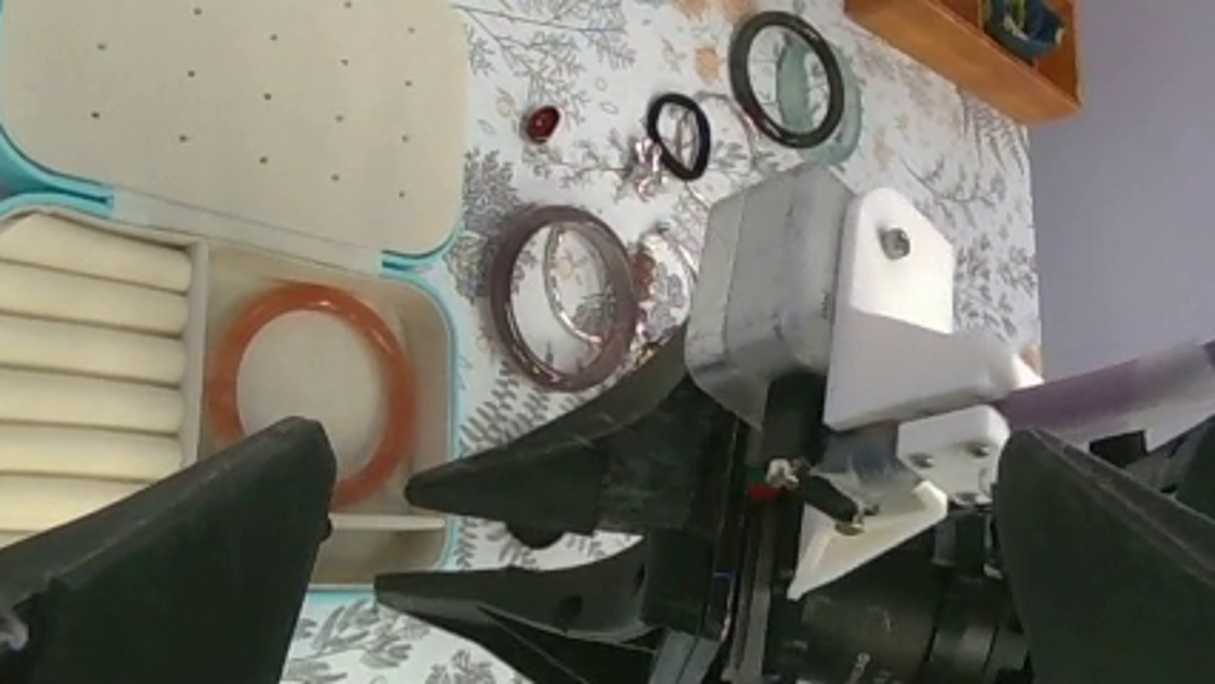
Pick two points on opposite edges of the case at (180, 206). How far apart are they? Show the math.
True size ≈ 14.6 cm
Edges: (5, 199), (458, 218)
Size in pixels = √((458 - 5)² + (218 - 199)²) = 453 px
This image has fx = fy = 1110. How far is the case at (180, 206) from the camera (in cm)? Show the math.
Depth = focal length · true size / size in pixels = 1110 · 14.6 / 453 = 35.8 cm
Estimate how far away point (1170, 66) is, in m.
0.879
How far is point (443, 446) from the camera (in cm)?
38.5
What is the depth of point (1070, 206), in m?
0.920
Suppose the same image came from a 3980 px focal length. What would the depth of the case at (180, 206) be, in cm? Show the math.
Depth = focal length · true size / size in pixels = 3980 · 14.6 / 453 = 128.3 cm
